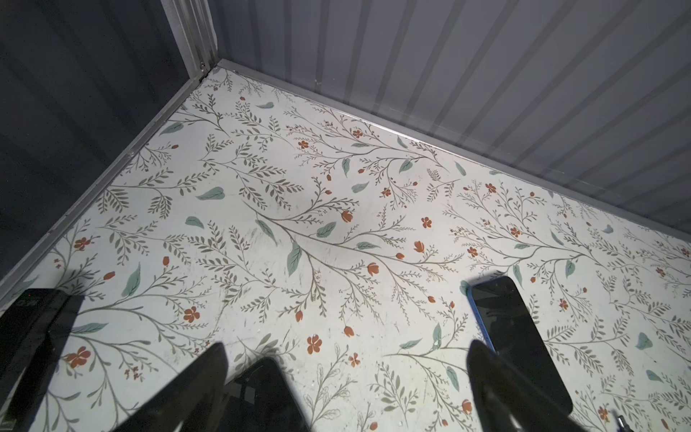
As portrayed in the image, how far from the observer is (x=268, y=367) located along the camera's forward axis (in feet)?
0.751

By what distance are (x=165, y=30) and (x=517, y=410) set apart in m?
0.544

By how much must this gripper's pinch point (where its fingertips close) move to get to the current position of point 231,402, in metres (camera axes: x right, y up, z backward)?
(-0.100, -0.103, -0.118)

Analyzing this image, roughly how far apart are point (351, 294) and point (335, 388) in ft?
0.287

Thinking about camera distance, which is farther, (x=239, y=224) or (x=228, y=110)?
(x=228, y=110)

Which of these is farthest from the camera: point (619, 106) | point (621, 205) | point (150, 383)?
point (621, 205)

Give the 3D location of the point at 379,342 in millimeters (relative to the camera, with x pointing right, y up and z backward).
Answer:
(38, -130, -266)

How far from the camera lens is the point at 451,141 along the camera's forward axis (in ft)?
1.507

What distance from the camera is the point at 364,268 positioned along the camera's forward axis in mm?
300

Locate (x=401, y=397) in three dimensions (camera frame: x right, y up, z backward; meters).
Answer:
(0.058, -0.173, -0.247)

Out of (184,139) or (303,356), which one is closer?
(303,356)

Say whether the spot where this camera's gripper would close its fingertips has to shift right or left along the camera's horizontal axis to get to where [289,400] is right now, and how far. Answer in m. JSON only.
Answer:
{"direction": "left", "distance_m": 0.051}

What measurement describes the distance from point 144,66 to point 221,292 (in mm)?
336

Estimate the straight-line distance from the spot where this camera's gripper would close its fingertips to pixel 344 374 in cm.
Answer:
18.2

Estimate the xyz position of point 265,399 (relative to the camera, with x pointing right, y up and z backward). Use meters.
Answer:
(-0.072, -0.155, -0.219)

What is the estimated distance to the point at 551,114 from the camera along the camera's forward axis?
373mm

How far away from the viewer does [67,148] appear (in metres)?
0.285

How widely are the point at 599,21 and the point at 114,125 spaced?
2.027ft

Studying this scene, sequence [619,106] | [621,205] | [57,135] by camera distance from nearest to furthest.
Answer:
[57,135] < [619,106] < [621,205]

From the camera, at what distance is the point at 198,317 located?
24.4 centimetres

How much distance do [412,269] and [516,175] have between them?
0.907 feet

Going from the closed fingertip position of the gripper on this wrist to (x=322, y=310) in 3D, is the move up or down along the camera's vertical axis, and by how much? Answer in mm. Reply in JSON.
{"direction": "down", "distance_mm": 48}

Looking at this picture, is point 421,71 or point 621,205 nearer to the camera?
point 421,71

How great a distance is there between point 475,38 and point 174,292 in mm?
466

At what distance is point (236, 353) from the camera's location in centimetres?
23.7

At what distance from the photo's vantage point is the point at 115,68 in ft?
1.039

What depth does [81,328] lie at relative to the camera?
223mm
